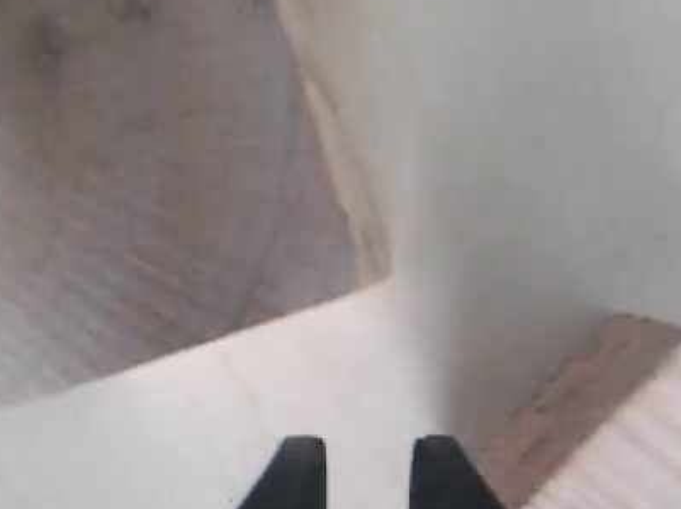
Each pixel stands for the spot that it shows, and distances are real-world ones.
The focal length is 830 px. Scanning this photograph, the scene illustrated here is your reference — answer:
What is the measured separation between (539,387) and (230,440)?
62 mm

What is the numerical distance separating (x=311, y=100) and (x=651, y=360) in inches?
2.42

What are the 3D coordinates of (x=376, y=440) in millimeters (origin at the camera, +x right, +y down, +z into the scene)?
(7, 37, 166)

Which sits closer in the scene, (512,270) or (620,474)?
(620,474)

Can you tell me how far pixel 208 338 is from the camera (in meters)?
0.100

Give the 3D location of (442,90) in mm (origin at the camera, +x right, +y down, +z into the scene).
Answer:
(20, -32, 162)

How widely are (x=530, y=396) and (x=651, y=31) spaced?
7.3 cm

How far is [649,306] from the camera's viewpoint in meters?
0.159

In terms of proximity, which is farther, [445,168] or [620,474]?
[445,168]

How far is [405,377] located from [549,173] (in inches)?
1.91

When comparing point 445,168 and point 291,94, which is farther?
point 445,168

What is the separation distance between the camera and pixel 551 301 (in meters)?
0.161

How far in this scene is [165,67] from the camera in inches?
3.98

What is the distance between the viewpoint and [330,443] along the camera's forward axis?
16.7 cm

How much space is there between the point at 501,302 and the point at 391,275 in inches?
0.87

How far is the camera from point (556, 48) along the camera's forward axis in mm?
159

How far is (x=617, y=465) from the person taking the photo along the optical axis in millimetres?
116

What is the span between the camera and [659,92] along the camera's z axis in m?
0.157

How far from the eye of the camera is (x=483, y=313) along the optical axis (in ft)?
0.533

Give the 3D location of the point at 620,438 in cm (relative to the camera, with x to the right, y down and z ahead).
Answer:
(3.9, 2.6, 11.6)

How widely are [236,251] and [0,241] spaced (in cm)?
2.9
